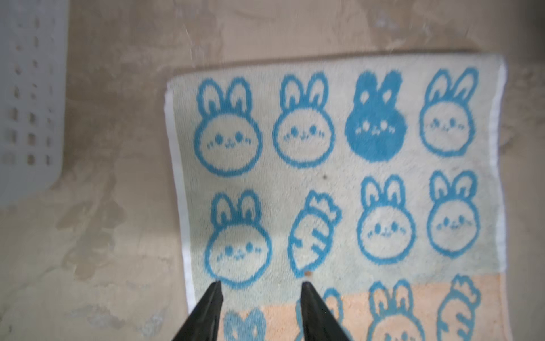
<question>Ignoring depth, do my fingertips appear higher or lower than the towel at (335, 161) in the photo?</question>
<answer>Lower</answer>
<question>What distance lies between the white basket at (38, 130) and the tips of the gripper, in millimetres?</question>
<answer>151 millimetres</answer>
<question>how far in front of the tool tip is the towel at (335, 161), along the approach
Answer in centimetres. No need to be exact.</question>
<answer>8 centimetres</answer>
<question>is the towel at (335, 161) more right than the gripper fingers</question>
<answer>Yes</answer>
